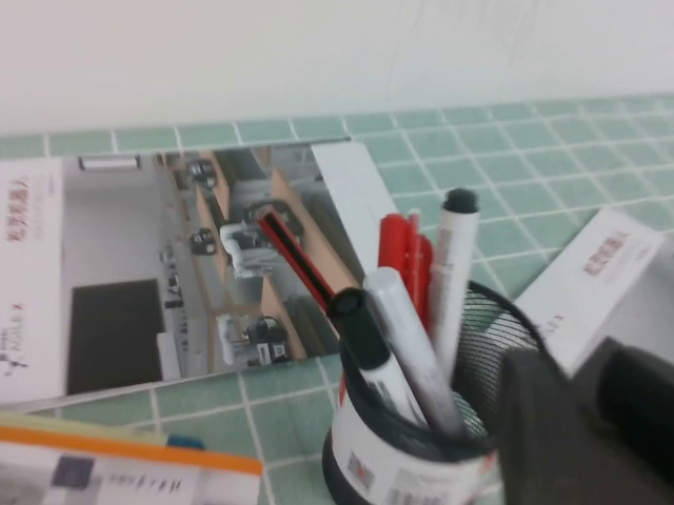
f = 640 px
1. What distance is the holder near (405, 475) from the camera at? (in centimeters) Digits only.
27.3
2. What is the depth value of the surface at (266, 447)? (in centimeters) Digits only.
34.4
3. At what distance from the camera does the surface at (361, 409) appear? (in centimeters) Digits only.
26.4
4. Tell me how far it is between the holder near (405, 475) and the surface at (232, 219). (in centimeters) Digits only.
25.3
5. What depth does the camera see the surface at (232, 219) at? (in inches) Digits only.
18.5
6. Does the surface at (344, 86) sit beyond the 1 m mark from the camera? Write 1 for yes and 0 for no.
0
